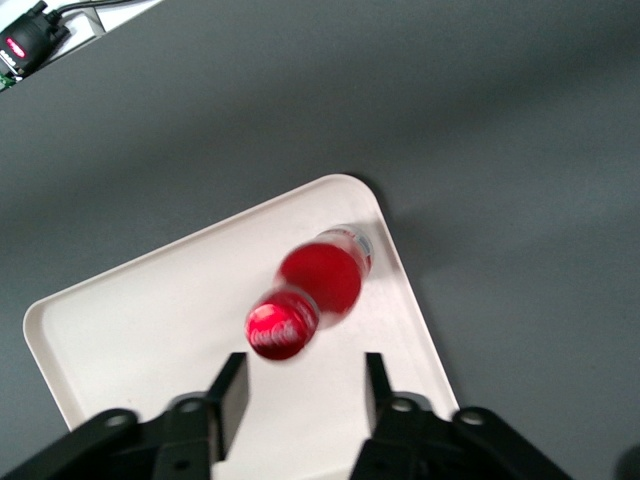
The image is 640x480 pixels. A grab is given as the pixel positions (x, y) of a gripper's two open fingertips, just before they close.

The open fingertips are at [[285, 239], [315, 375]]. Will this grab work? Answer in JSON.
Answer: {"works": true}

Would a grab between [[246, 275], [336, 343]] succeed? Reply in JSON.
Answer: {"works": true}

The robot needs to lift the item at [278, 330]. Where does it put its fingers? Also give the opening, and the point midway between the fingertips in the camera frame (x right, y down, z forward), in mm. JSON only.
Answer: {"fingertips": [[248, 280], [334, 339]], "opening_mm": 53, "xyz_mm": [-17, 35, 195]}

